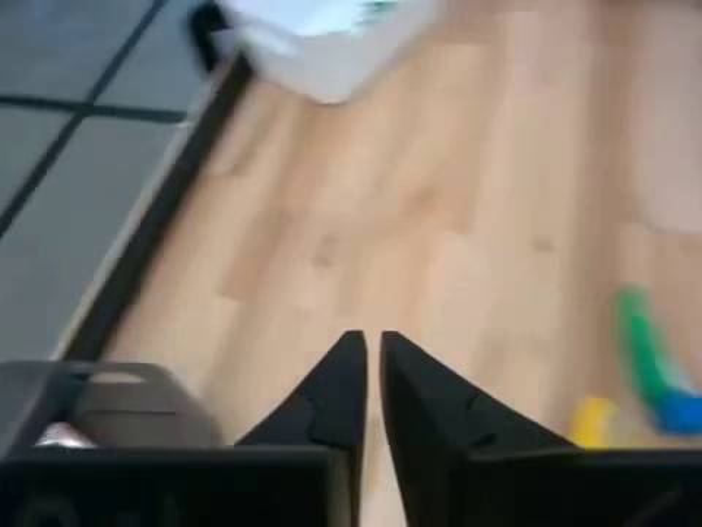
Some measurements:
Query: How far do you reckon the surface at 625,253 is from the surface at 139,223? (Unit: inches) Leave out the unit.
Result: 14.9
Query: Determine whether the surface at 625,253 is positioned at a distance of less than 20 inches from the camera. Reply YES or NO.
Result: YES
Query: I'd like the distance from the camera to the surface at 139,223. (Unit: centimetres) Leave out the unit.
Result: 40.0
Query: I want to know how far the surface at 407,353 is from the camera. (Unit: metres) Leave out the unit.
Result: 0.092
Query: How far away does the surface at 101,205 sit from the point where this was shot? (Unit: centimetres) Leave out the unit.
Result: 165.3
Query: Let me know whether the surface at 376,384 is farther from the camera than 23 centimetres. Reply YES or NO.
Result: YES
